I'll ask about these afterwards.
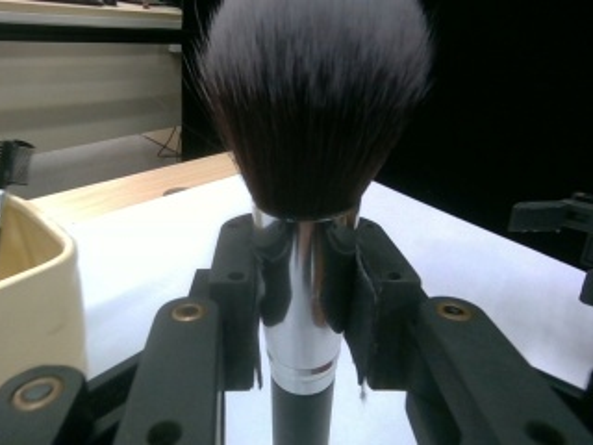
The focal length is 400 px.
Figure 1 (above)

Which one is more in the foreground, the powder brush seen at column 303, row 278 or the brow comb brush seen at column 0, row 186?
The powder brush
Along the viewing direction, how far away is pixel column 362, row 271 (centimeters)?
8.3 cm
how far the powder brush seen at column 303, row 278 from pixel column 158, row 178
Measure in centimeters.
49.5 cm
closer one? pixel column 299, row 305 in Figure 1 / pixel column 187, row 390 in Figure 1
Pixel column 187, row 390 in Figure 1
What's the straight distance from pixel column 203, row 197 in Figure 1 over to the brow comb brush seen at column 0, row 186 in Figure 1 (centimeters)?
27.6 cm
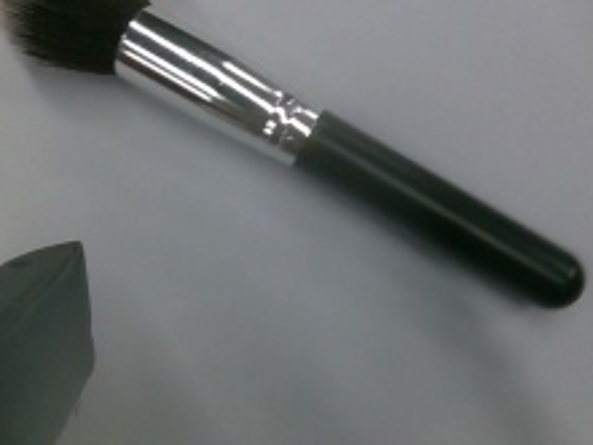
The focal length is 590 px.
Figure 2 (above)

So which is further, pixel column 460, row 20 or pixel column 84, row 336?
Pixel column 460, row 20
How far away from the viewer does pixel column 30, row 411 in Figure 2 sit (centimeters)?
7.6 cm
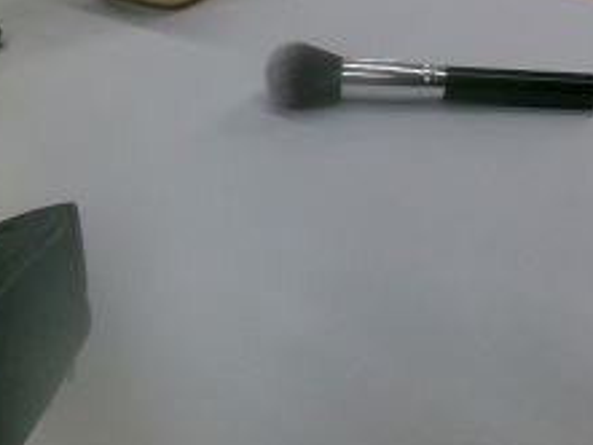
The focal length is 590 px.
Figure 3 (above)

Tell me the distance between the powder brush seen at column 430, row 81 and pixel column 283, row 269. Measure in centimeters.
13.0 cm
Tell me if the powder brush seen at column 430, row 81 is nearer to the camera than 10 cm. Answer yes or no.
No
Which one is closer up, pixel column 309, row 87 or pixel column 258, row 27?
Pixel column 309, row 87
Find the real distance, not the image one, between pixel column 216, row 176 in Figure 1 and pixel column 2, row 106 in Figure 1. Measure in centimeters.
110.2 cm
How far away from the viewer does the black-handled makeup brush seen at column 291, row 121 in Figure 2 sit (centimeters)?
14.1 cm
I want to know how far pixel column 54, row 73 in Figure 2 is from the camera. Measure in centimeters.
15.8 cm
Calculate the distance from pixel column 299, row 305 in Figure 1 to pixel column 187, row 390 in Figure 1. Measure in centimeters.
4.0 cm
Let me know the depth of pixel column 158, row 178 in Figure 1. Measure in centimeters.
53.6 cm
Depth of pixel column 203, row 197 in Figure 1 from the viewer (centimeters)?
47.2 cm
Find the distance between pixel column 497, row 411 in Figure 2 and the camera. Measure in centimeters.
15.4 cm
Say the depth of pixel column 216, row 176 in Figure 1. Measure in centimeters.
57.4 cm
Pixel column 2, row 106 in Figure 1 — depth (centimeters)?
121.8 cm
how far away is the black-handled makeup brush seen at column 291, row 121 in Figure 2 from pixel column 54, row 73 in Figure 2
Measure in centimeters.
6.8 cm
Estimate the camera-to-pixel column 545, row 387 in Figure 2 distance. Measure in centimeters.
15.5 cm
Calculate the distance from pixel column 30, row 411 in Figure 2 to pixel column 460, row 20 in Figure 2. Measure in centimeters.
14.0 cm
